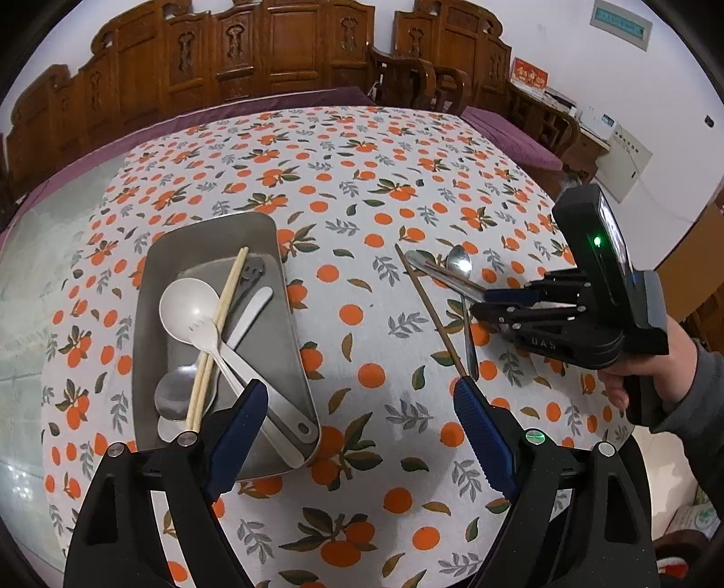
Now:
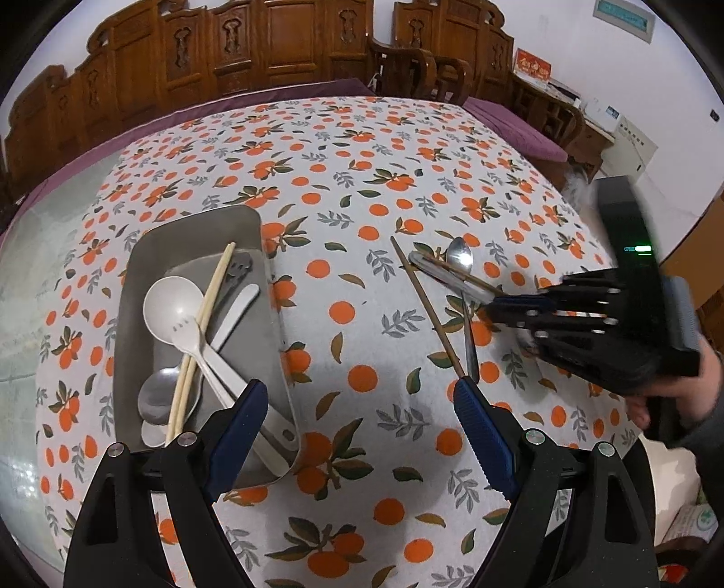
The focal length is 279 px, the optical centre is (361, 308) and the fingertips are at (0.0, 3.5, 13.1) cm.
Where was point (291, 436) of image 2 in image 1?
[306, 429]
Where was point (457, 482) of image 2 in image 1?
[460, 472]
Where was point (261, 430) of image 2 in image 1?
[277, 425]
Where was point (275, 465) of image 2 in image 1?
[291, 457]
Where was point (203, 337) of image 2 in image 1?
[220, 336]
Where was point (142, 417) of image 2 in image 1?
[159, 413]
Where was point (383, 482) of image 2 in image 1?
[392, 472]
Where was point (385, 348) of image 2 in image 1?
[391, 347]
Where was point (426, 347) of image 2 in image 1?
[430, 346]
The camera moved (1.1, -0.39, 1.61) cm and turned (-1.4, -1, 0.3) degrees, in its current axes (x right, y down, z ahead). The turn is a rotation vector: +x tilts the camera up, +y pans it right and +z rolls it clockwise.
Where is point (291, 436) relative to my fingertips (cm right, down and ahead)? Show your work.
Match in image 1: (306, 429)
Lens distortion: too large to triangulate
Depth by eye ≈ 16.4 cm
Right of the camera ≈ -4.6 cm
Down from the camera ≈ 8.4 cm
Offset = (right, down, depth) - fingertips = (-4.6, 8.4, 16.4) - (0.0, 3.5, 13.1) = (-4.6, 4.9, 3.3) cm
Would the fingertips close on that exact spot? no
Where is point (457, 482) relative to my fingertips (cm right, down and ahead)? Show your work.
Match in image 1: (460, 472)
Lens distortion: too large to triangulate
Depth by eye ≈ 16.5 cm
Right of the camera ≈ 6.9 cm
Down from the camera ≈ 12.7 cm
Offset = (right, down, depth) - fingertips = (6.9, 12.7, 16.5) - (0.0, 3.5, 13.1) = (6.9, 9.2, 3.4) cm
Would the fingertips close on that exact spot? no
